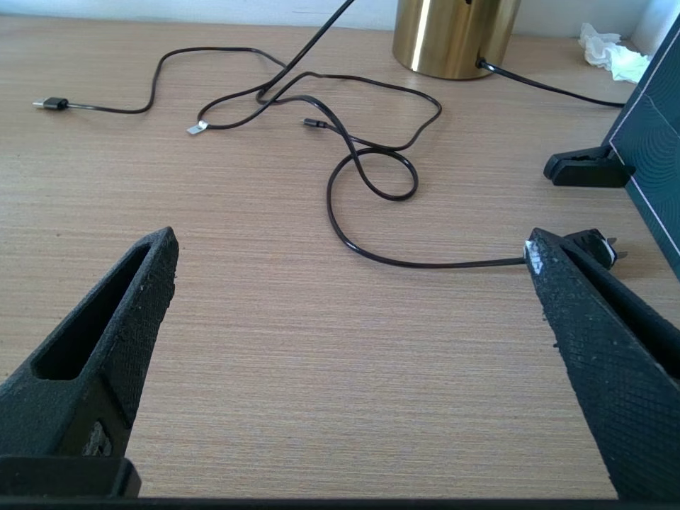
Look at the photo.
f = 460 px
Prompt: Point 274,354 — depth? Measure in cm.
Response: Maybe 25.9 cm.

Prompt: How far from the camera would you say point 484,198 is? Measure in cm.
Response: It's about 35.8 cm away.

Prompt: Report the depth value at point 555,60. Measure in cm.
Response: That's 50.8 cm.

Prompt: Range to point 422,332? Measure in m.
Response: Point 422,332 sits about 0.275 m away.

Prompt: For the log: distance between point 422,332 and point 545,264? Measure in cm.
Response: I get 17.0 cm.

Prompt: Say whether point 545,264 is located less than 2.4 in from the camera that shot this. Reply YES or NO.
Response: NO

